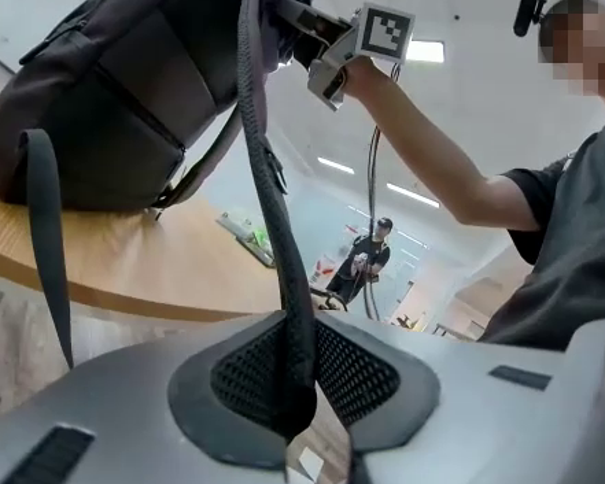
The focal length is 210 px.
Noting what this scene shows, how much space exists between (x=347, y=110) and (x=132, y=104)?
4.76 m

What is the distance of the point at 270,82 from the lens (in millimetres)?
4132

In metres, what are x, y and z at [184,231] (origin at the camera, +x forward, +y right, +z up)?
(0.449, -0.277, 0.020)

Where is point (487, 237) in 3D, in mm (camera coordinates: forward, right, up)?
(4184, 4565, -48)

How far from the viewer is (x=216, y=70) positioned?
7.86 inches

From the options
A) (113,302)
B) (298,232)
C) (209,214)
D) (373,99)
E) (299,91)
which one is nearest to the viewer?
(113,302)

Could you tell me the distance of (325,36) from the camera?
18.5 centimetres

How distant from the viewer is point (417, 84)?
240.0 centimetres

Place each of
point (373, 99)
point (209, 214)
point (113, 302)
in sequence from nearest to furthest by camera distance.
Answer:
point (113, 302) → point (373, 99) → point (209, 214)

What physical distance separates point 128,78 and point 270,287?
0.49 m

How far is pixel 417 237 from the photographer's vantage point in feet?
16.84

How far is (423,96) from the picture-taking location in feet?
8.39

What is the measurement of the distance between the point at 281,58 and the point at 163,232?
0.38 metres

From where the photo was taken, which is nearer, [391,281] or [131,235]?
[131,235]

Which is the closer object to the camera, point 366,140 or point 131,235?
point 131,235

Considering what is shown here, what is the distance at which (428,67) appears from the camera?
6.625 ft

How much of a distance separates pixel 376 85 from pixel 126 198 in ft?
1.33

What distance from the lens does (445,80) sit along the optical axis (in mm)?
2040

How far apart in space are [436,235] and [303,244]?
3740mm

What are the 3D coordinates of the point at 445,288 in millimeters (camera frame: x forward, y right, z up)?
(4871, 3708, -1313)

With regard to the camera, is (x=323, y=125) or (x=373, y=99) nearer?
(x=373, y=99)

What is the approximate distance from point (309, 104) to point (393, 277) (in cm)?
486.0

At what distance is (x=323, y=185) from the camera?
6549 millimetres
